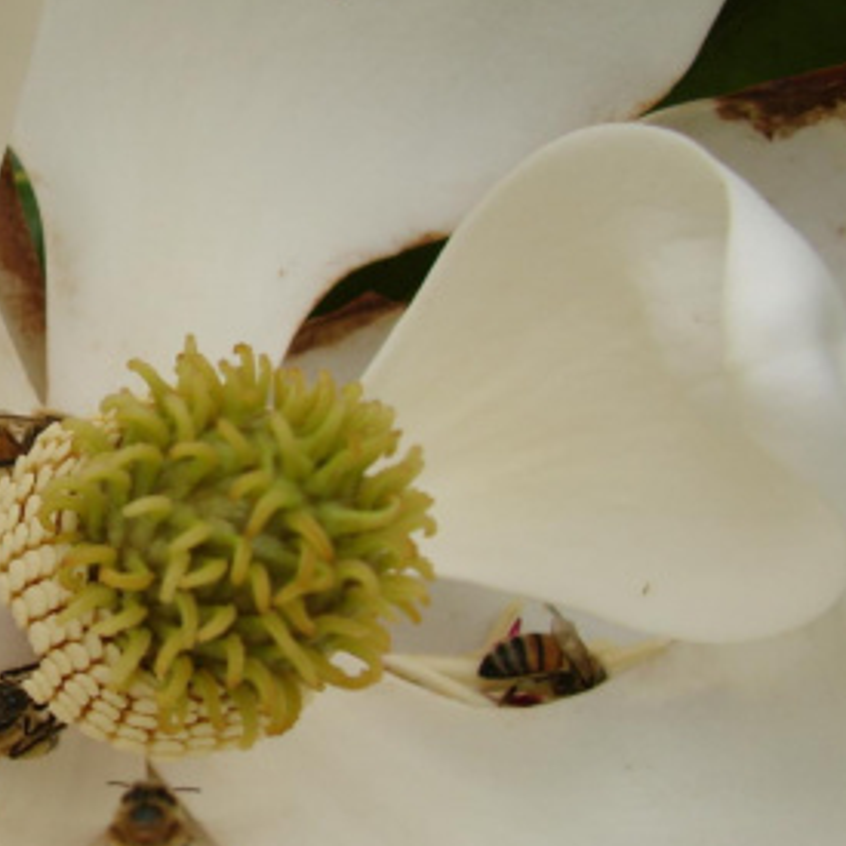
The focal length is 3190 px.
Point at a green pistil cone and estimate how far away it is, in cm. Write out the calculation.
Pixel: (216, 552)
Opposite edges: (29, 684), (416, 447)
Size in pixels = √((416 − 29)² + (684 − 447)²) = 454 px
Actual size ≈ 3.5 cm
Distance from the camera = focal length × actual size / size in pixels = 3190 × 3.5 / 454 = 24.6 cm
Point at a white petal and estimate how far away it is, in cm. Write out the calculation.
Pixel: (638, 392)
Opposite edges: (496, 189), (792, 626)
Size in pixels = √((792 − 496)² + (626 − 189)²) = 528 px
Actual size ≈ 4.1 cm
Distance from the camera = focal length × actual size / size in pixels = 3190 × 4.1 / 528 = 24.8 cm
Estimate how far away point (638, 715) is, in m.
0.254
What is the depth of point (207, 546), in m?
0.247
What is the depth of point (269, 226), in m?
0.277
